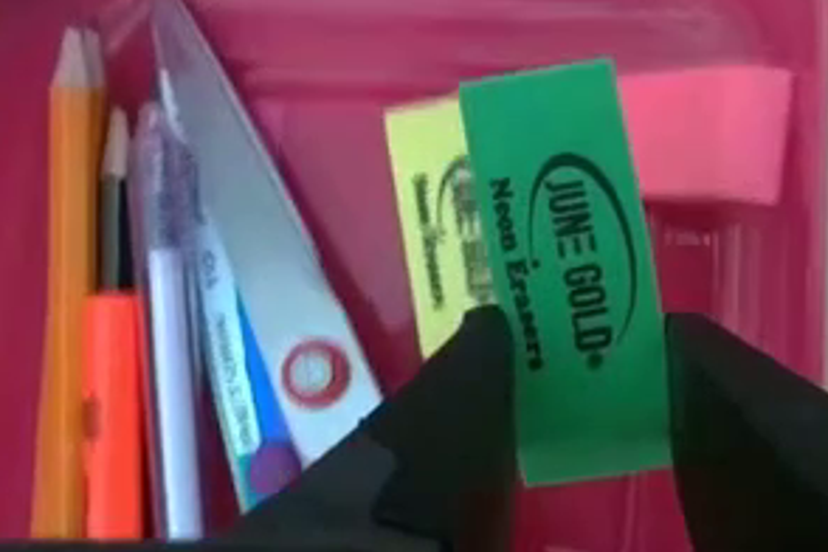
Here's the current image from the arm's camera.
Input: How wide must the gripper open to fit around the small green eraser at column 570, row 254? Use cm. Return JSON.
Output: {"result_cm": 1.8}
Input: What size is the small green eraser at column 570, row 254 along its longest edge? Use cm. Return JSON.
Output: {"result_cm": 4.6}
Input: Estimate the distance that separates the small green eraser at column 570, row 254 and the pink eraser at column 708, row 114. Use cm. Return JSON.
Output: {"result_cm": 4.0}
